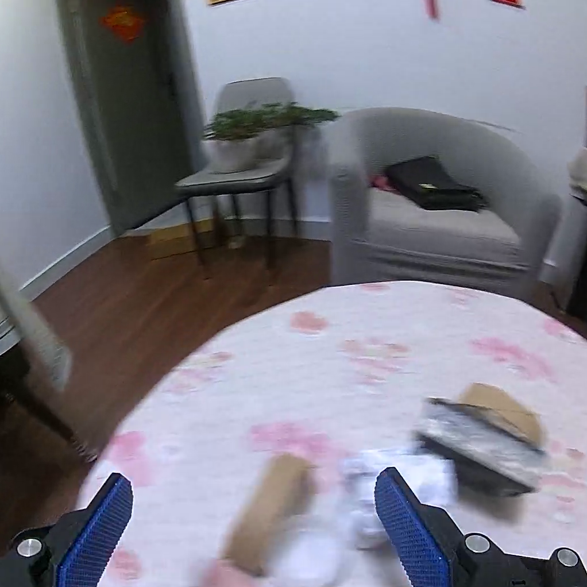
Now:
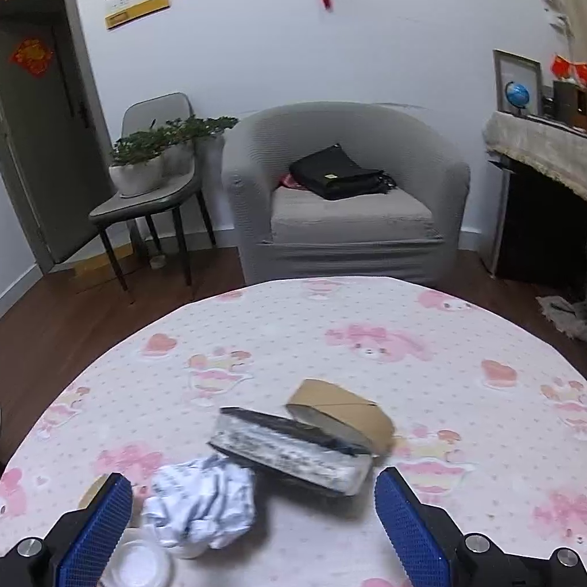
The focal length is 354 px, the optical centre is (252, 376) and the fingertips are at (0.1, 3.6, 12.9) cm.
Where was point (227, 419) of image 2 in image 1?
[432, 409]
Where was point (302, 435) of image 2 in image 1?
[502, 433]
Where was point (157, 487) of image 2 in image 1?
[364, 470]
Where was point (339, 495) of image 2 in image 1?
[520, 493]
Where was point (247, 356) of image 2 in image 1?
[403, 351]
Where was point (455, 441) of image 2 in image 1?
[579, 460]
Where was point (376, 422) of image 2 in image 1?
[534, 431]
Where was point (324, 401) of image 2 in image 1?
[496, 406]
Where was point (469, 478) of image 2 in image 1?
out of view
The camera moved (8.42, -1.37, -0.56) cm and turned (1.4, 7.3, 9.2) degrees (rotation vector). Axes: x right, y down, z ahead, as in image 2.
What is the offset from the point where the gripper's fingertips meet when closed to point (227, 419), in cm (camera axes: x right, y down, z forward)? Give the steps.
Same point in image 1: (432, 409)
Lens distortion: too large to triangulate
Depth ≈ 17.0 cm
Right of the camera = (x - centre x) * depth / focal length = (227 - 252) * 17.0 / 354 = -1.2 cm
Down from the camera = (y - centre y) * depth / focal length = (419 - 376) * 17.0 / 354 = 2.1 cm
From the fingertips = (right, down, depth) - fingertips = (-1.2, 2.1, 17.0) - (0.1, 3.6, 12.9) = (-1.3, -1.5, 4.1) cm
Is that point where the fingertips would close? no
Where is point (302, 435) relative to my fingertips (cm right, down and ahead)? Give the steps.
Same point in image 1: (502, 433)
Lens distortion: too large to triangulate
Depth ≈ 15.5 cm
Right of the camera = (x - centre x) * depth / focal length = (302 - 252) * 15.5 / 354 = 2.2 cm
Down from the camera = (y - centre y) * depth / focal length = (435 - 376) * 15.5 / 354 = 2.6 cm
From the fingertips = (right, down, depth) - fingertips = (2.2, 2.6, 15.5) - (0.1, 3.6, 12.9) = (2.1, -1.0, 2.6) cm
Is that point where the fingertips would close? no
